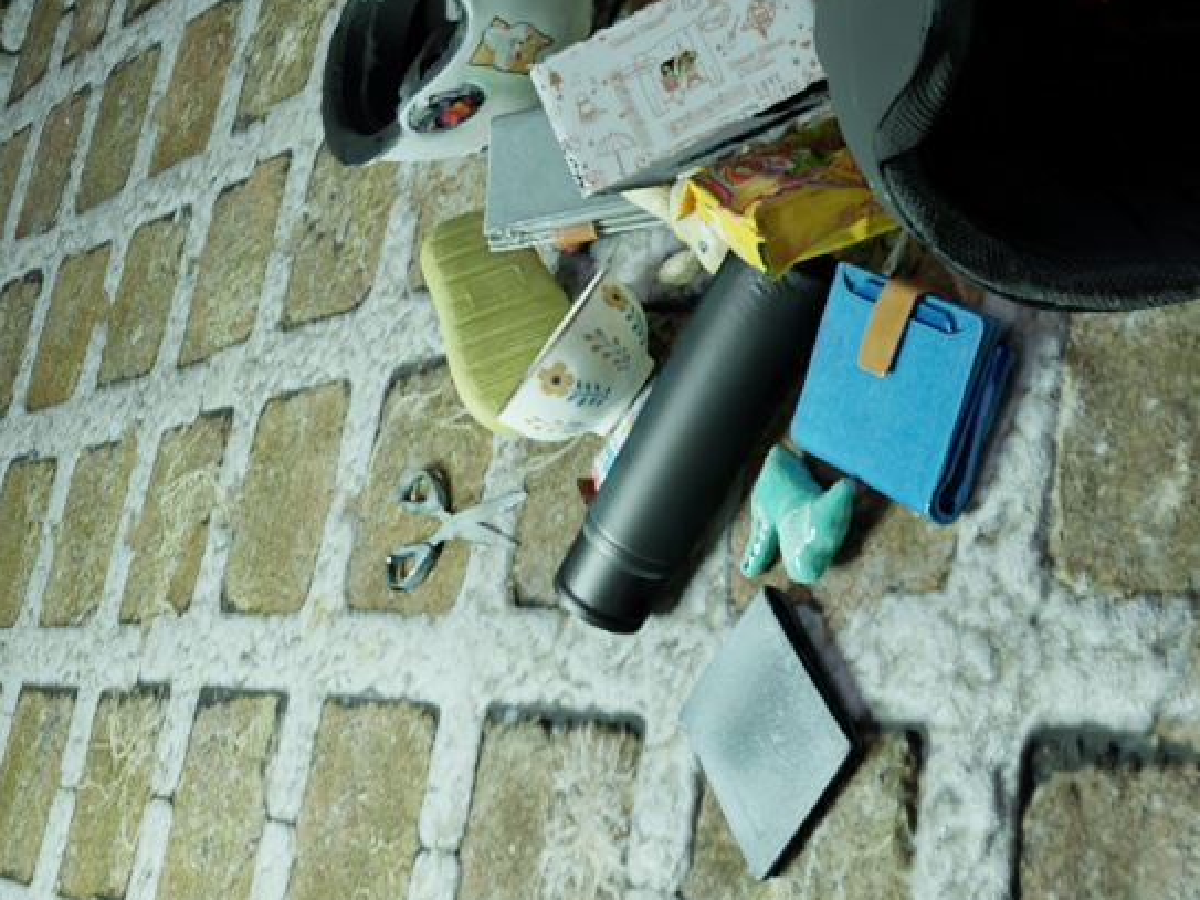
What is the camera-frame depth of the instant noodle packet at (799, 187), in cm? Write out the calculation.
Edge pixels: (676, 216), (847, 148)
True size across the view ≈ 9.6 cm
Size in the image = sqrt((847 - 676)^2 + (216 - 148)^2) = 184 px
Focal length ≈ 2030 px
Distance from the camera = focal length * true size / size in the image = 2030 * 9.6 / 184 = 105.9 cm
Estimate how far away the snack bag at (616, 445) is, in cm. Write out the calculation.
Edge pixels: (655, 378), (580, 495)
True size across the view ≈ 8.4 cm
Size in the image = sqrt((655 - 580)^2 + (495 - 378)^2) = 139 px
Distance from the camera = focal length * true size / size in the image = 2030 * 8.4 / 139 = 122.7 cm
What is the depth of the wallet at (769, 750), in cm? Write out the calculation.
Edge pixels: (765, 586), (754, 878)
True size across the view ≈ 15.0 cm
Size in the image = sqrt((765 - 754)^2 + (878 - 586)^2) = 292 px
Distance from the camera = focal length * true size / size in the image = 2030 * 15.0 / 292 = 104.3 cm
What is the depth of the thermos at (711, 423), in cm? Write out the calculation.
Edge pixels: (806, 262), (608, 631)
True size across the view ≈ 23.6 cm
Size in the image = sqrt((806 - 608)^2 + (631 - 262)^2) = 419 px
Distance from the camera = focal length * true size / size in the image = 2030 * 23.6 / 419 = 114.3 cm
